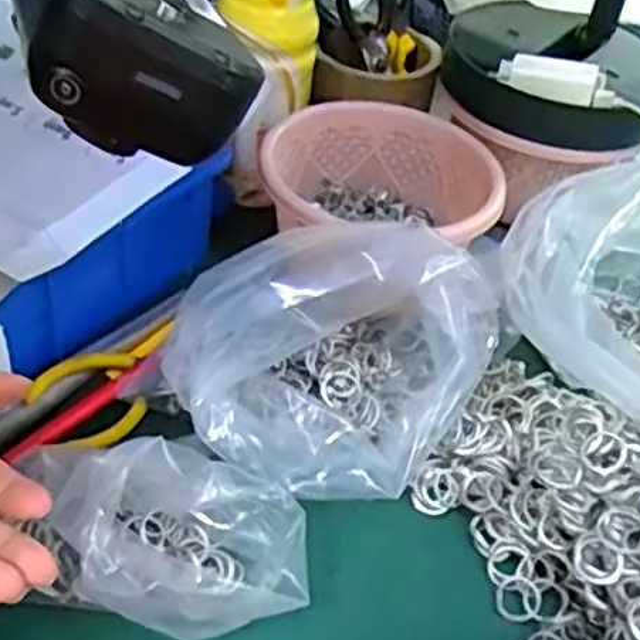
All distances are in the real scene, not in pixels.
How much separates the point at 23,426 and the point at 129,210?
0.126 m

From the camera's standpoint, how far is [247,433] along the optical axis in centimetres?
42.8

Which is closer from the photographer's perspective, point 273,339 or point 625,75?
point 273,339

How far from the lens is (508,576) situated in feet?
1.381

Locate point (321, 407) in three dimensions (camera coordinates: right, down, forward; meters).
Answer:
(0.001, 0.048, 0.472)

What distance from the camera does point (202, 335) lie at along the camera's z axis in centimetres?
41.7

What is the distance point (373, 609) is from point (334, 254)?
0.573 feet

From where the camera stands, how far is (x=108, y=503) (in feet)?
1.123

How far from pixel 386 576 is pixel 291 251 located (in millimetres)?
167

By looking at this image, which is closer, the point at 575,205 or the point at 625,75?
the point at 575,205

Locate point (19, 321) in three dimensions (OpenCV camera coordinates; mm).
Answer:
(-150, 1, 435)

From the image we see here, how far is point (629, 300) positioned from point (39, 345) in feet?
1.254

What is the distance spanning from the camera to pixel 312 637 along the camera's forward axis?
39.0cm

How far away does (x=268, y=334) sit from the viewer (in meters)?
0.434

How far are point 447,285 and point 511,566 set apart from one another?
0.144m

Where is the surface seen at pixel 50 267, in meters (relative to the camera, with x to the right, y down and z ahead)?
(-0.130, -0.025, 0.421)

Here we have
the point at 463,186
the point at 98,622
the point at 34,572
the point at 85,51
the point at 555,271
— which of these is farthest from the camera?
the point at 463,186

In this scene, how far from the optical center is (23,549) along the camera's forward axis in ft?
0.983

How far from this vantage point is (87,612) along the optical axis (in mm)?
387

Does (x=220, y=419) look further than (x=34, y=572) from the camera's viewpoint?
Yes

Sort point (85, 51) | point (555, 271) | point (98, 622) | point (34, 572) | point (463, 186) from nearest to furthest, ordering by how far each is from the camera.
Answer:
point (85, 51) < point (34, 572) < point (98, 622) < point (555, 271) < point (463, 186)

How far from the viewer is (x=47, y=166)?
470 millimetres

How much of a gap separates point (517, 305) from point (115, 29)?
1.015 ft
